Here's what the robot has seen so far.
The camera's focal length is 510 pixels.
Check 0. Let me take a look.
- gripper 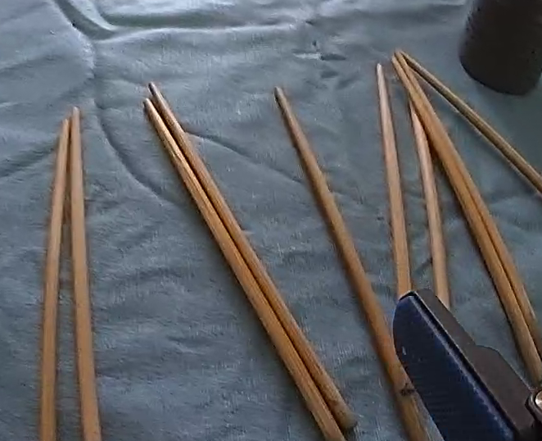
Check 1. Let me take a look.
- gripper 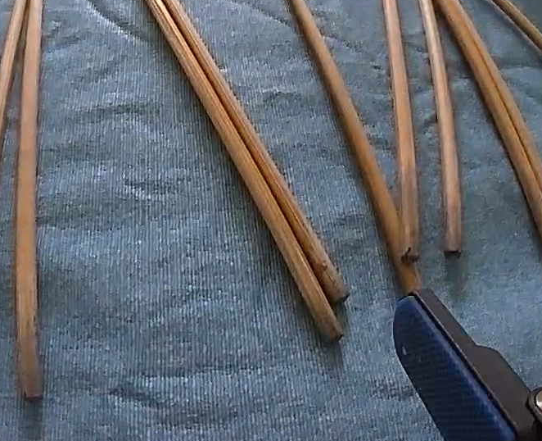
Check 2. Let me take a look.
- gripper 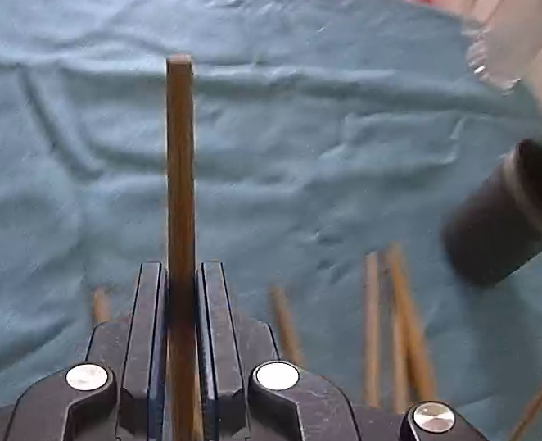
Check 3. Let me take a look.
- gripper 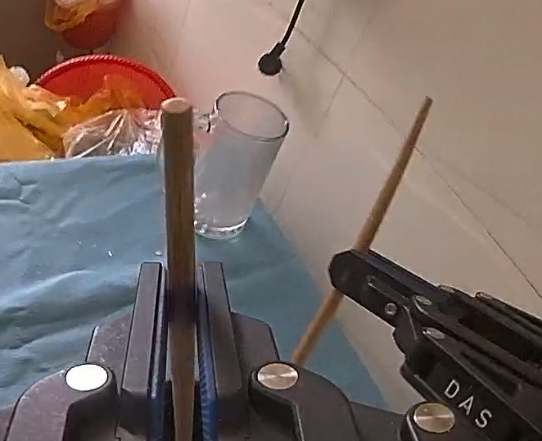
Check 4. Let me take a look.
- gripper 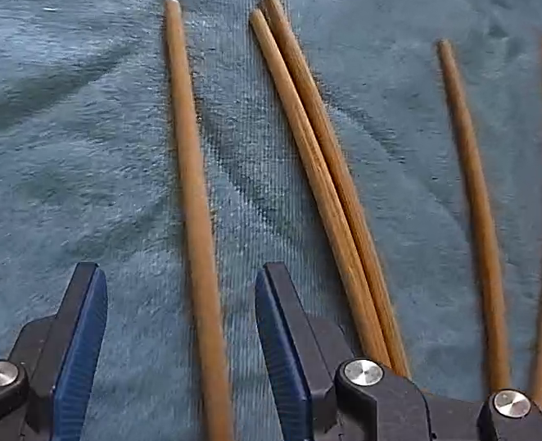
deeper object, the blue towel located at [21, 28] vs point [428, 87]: Point [428, 87].
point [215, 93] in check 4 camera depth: 16 cm.
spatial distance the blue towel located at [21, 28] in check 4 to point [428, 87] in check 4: 15 cm.
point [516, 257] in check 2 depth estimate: 36 cm.
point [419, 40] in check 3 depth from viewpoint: 53 cm.
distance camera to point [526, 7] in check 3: 42 cm.
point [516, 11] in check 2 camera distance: 51 cm.
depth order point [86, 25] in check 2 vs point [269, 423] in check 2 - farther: Point [86, 25] in check 2.
